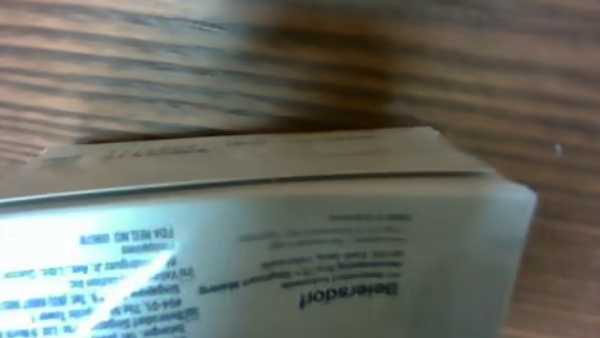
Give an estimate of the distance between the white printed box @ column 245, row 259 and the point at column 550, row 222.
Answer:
The estimated distance from the point at column 550, row 222 to the white printed box @ column 245, row 259 is 73 mm.
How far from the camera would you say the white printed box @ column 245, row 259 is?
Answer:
The camera is separated from the white printed box @ column 245, row 259 by 56 mm.
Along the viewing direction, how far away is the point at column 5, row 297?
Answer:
In this image, the depth of the point at column 5, row 297 is roughly 52 mm.
